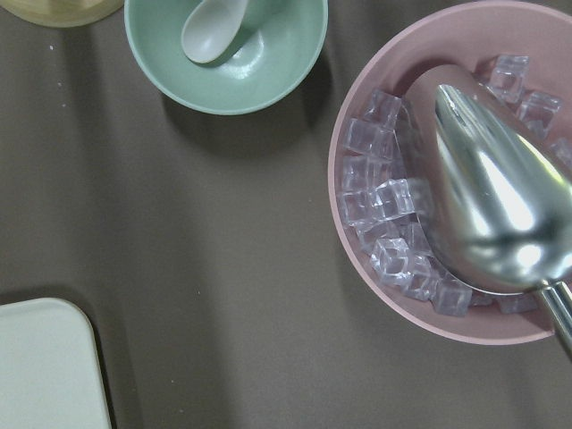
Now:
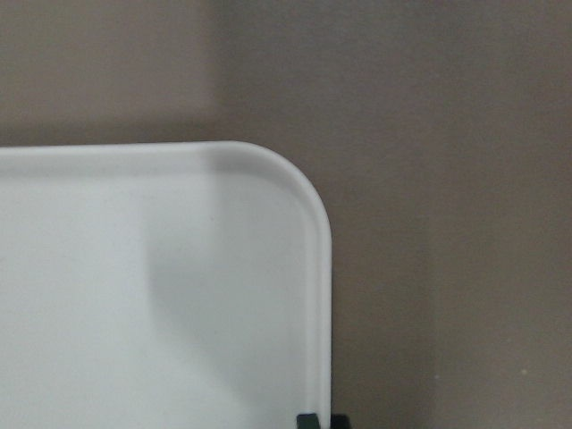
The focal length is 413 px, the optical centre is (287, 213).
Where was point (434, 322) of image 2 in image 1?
[130, 362]
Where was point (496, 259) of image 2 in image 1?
[154, 328]
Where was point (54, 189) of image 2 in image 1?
out of view
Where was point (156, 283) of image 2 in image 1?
out of view
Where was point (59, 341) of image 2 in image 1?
out of view
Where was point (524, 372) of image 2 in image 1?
[175, 380]
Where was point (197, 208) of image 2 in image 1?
[5, 322]
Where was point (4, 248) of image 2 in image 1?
out of view
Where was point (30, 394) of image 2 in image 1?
out of view
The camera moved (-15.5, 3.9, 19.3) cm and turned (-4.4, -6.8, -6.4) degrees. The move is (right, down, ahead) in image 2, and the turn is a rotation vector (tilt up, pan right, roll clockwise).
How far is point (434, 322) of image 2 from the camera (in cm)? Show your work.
Same point in image 1: (130, 362)
Lens distortion: small
Without the rotation = (130, 362) rotated by (4.4, 6.8, 6.4) degrees = (174, 308)
Parallax in x = 174 - 434 = -260 px
Pixels from centre = 174 - 287 = -113 px
Depth = (focal length * move right - pixels from centre * move ahead) / parallax = (413 * (-15.5) - (-113) * 19.3) / (-260) = (-6401.5 - (-2180.9)) / (-260) = -4220.6 / (-260) = 16.2 cm
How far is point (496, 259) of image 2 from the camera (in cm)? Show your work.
Same point in image 1: (154, 328)
Lens distortion: small
Without the rotation = (154, 328) rotated by (4.4, 6.8, 6.4) degrees = (198, 279)
Parallax in x = 198 - 496 = -298 px
Pixels from centre = 198 - 287 = -89 px
Depth = (focal length * move right - pixels from centre * move ahead) / parallax = (413 * (-15.5) - (-89) * 19.3) / (-298) = (-6401.5 - (-1717.7)) / (-298) = -4683.8 / (-298) = 15.7 cm
